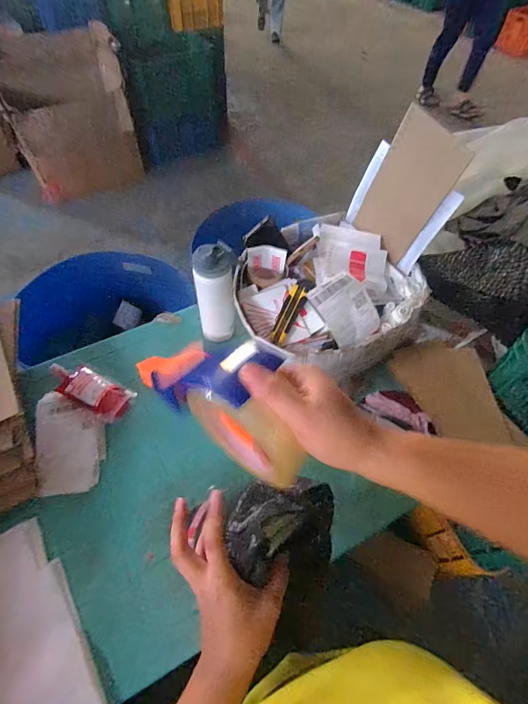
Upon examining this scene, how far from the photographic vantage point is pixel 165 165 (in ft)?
7.87

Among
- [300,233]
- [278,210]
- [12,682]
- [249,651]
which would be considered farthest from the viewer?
[278,210]

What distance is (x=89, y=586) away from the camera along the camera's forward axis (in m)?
0.57

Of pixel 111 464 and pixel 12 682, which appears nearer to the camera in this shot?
pixel 12 682

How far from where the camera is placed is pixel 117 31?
208.4 centimetres

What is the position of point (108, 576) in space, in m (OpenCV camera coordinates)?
(-0.248, 0.357, 0.580)

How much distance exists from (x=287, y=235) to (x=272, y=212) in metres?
0.95

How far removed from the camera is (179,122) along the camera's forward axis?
2355mm

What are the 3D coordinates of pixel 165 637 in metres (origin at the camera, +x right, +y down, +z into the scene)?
(-0.146, 0.421, 0.540)

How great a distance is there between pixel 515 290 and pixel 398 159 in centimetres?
32.5

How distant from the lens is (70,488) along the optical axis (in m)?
0.64

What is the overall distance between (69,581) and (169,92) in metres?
2.66

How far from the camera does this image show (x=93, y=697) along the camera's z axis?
19.59 inches

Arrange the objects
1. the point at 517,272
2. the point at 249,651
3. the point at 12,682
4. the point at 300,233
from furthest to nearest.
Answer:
the point at 300,233, the point at 517,272, the point at 12,682, the point at 249,651

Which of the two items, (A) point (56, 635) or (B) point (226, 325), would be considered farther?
(B) point (226, 325)

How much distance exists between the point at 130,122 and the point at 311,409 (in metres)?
2.62

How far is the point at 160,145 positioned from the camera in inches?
92.63

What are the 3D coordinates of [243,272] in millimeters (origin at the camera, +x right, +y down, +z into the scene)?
(-44, -171, 775)

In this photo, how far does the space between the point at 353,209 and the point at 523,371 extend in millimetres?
480

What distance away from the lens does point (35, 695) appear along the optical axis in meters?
0.49

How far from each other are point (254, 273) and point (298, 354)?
22.2 centimetres

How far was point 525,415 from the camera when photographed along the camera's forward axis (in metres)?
0.68

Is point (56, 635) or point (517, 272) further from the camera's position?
point (517, 272)
